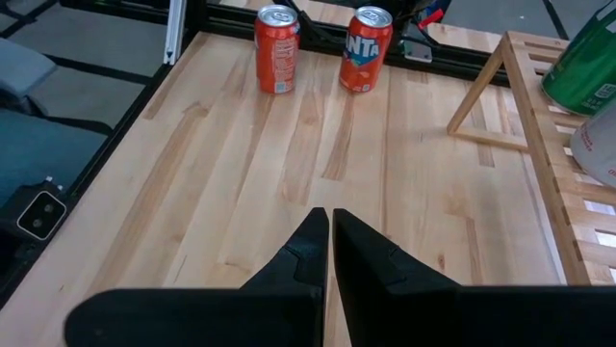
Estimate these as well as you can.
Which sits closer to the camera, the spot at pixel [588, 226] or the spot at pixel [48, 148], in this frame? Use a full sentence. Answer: In the depth comparison of the spot at pixel [588, 226] and the spot at pixel [48, 148], the closer one is the spot at pixel [588, 226].
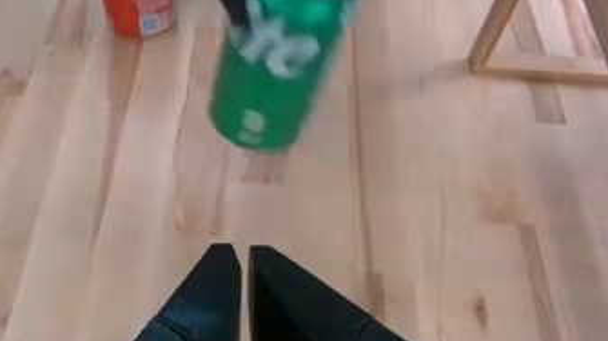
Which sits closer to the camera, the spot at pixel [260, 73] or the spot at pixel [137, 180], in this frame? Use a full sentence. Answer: In the depth comparison of the spot at pixel [260, 73] and the spot at pixel [137, 180], the closer one is the spot at pixel [260, 73].
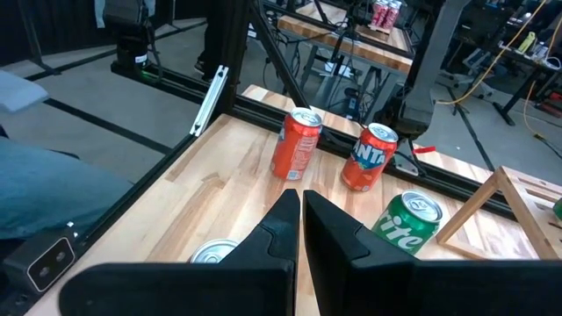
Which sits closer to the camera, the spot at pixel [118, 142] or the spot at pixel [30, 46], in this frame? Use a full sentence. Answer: In the depth comparison of the spot at pixel [118, 142] and the spot at pixel [30, 46], the closer one is the spot at pixel [118, 142].
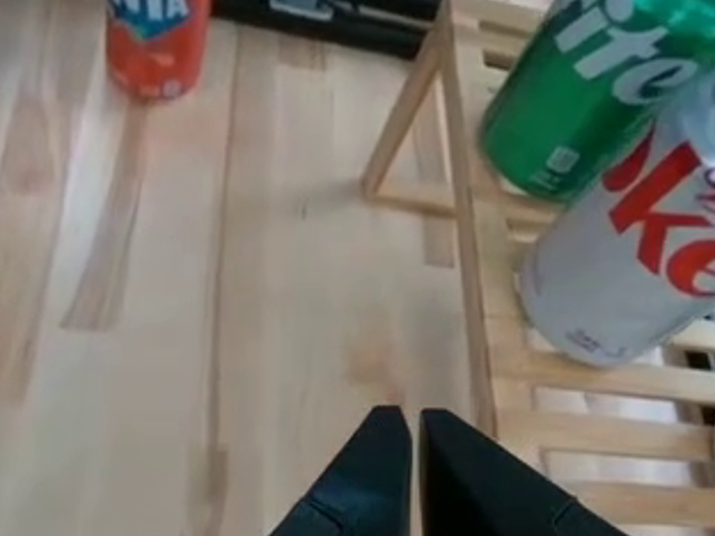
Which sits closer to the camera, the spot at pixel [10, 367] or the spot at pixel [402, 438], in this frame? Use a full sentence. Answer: In the depth comparison of the spot at pixel [10, 367] and the spot at pixel [402, 438], the closer one is the spot at pixel [402, 438].
